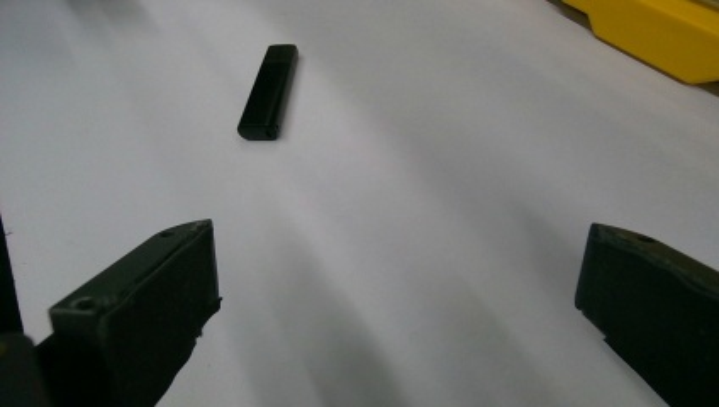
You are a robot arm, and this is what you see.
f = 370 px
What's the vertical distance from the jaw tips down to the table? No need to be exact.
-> 3 cm
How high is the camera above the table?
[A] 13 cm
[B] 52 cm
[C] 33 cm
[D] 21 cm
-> [A] 13 cm
